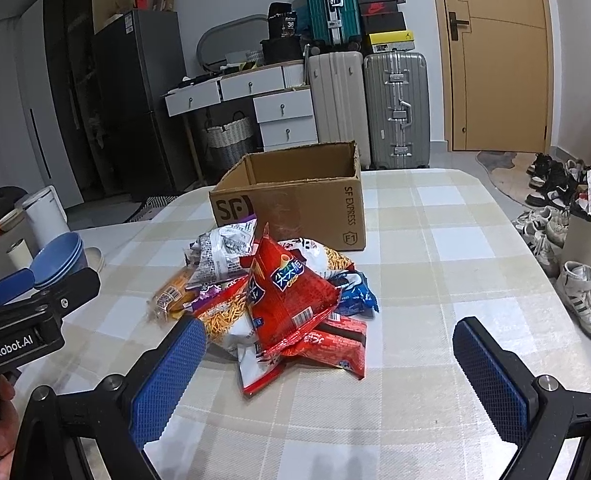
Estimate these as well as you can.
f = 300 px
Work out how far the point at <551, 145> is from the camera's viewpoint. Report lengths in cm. Roughly 185 cm from the viewpoint.
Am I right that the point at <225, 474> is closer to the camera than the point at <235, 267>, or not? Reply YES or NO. YES.
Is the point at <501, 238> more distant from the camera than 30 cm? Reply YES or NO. YES.
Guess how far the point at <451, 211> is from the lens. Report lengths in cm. Maybe 47 cm.
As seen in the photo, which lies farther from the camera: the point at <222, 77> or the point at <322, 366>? That's the point at <222, 77>.
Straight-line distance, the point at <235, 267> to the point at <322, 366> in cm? 15 cm or so.
